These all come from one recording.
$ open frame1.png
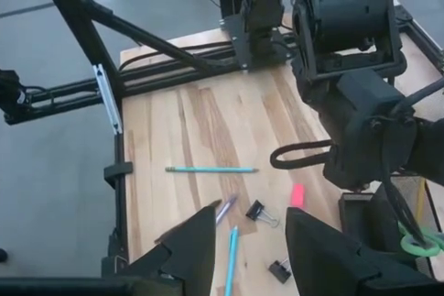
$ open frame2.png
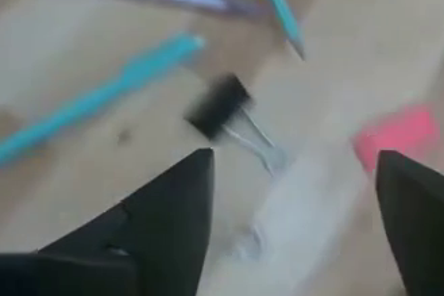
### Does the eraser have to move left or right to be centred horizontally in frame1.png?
Left.

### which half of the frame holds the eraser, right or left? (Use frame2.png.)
Right.

